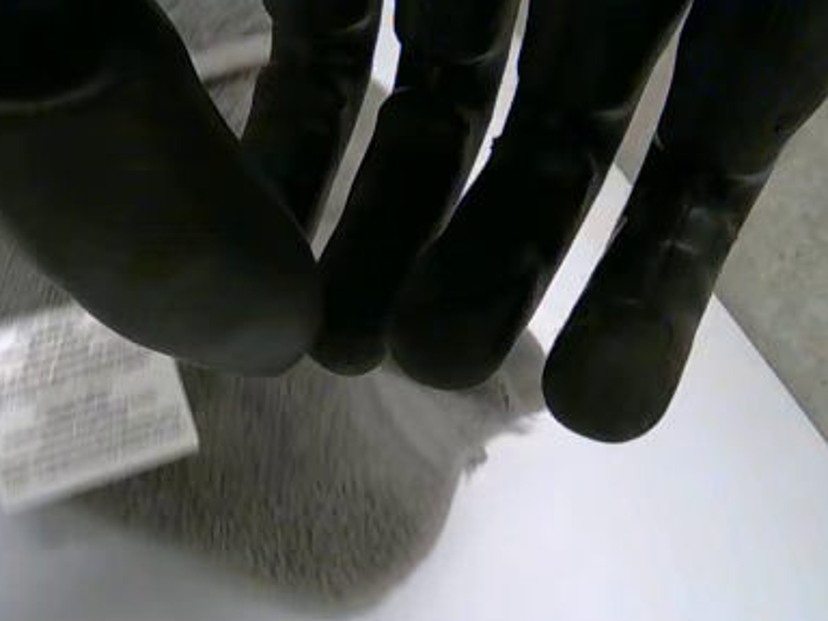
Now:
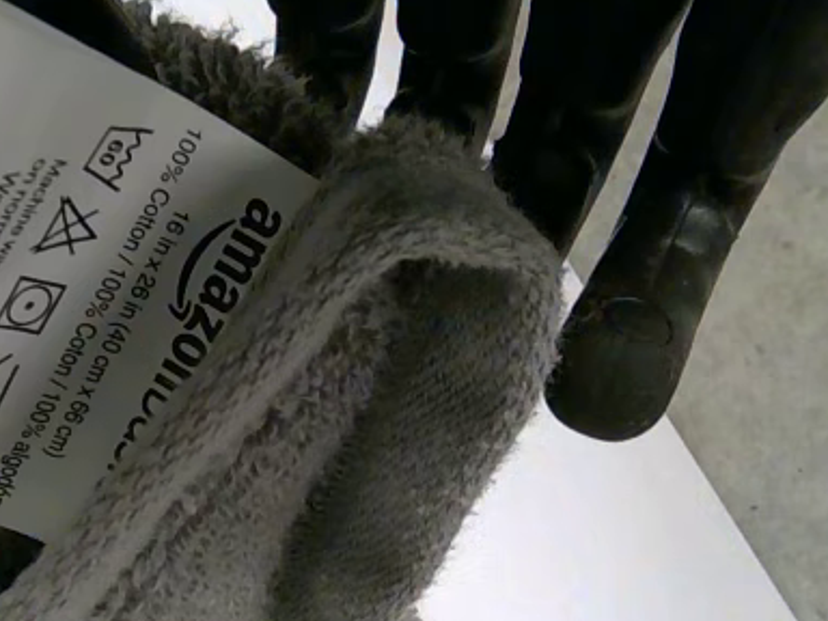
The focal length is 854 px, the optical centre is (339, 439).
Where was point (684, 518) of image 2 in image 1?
out of view
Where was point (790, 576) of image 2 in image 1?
out of view
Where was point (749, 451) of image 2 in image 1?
out of view
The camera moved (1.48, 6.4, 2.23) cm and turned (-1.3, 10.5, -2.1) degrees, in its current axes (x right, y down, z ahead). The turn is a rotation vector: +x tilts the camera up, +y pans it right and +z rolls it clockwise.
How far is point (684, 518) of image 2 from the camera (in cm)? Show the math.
In image 1: out of view, so can't triangulate
Depth by eye ≈ 59.8 cm
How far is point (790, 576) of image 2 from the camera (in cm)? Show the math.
In image 1: out of view, so can't triangulate
Depth by eye ≈ 66.4 cm
